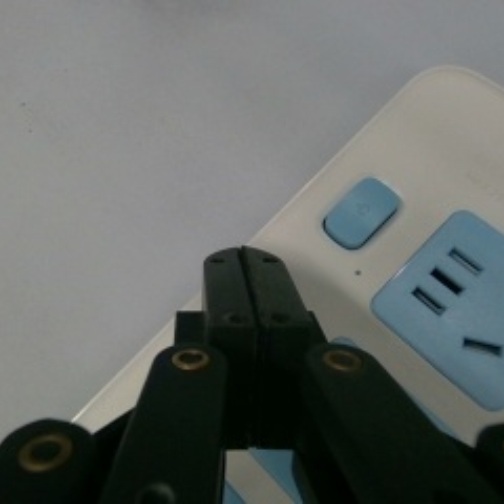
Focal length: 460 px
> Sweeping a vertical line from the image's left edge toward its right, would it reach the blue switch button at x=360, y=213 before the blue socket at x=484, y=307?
yes
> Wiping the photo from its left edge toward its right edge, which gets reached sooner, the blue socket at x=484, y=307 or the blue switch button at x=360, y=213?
the blue switch button
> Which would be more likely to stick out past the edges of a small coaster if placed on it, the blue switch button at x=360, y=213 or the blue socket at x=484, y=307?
the blue socket
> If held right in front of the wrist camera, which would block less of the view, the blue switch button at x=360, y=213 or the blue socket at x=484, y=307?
the blue switch button
